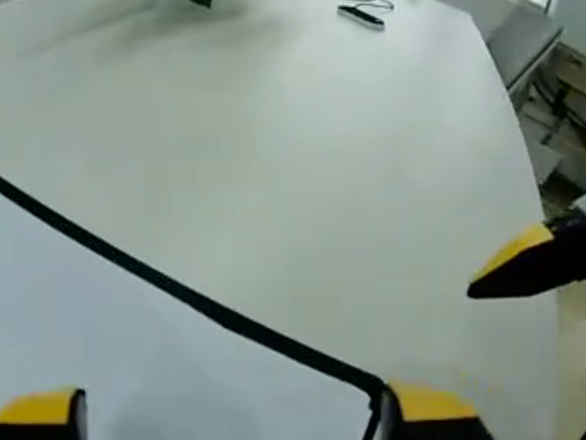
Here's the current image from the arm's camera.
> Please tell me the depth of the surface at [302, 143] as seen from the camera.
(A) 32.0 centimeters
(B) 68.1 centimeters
(A)
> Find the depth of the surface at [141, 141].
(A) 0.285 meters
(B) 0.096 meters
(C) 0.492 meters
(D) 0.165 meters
(A)
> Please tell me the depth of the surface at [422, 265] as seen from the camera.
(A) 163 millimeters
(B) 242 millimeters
(B)
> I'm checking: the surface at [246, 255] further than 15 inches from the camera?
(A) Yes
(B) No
(B)
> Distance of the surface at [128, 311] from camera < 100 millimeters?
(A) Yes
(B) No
(B)
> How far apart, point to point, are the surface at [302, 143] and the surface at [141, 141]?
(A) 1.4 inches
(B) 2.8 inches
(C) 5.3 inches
(C)
